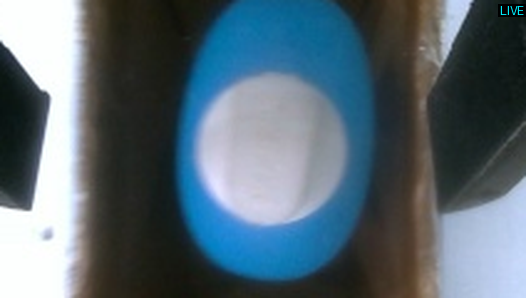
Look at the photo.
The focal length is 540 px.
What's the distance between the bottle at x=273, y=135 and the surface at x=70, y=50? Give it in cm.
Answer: 23.8
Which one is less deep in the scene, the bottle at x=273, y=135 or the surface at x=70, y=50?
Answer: bottle at x=273, y=135
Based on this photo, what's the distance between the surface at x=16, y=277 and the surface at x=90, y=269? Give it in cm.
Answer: 19.1
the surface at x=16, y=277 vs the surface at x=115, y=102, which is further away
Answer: surface at x=16, y=277
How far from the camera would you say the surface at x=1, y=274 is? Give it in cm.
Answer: 30.8
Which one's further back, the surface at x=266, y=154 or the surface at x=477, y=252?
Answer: surface at x=477, y=252
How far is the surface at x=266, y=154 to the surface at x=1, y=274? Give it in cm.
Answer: 25.6
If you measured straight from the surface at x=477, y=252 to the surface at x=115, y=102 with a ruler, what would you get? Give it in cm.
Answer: 23.0
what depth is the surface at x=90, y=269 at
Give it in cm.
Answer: 14.7
